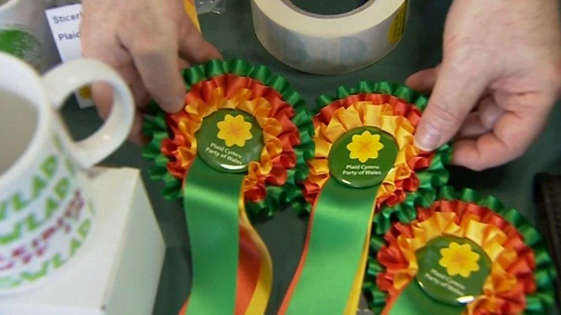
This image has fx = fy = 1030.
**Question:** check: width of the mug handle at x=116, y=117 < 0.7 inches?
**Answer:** No.

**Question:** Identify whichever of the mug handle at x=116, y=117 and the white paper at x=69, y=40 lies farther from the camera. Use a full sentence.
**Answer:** As for the mug handle at x=116, y=117 and the white paper at x=69, y=40, the farther away is the white paper.

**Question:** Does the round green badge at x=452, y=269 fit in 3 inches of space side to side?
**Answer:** Yes.

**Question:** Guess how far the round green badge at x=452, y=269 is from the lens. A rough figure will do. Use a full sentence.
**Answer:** In camera coordinates, the round green badge at x=452, y=269 has a depth of 25 inches.

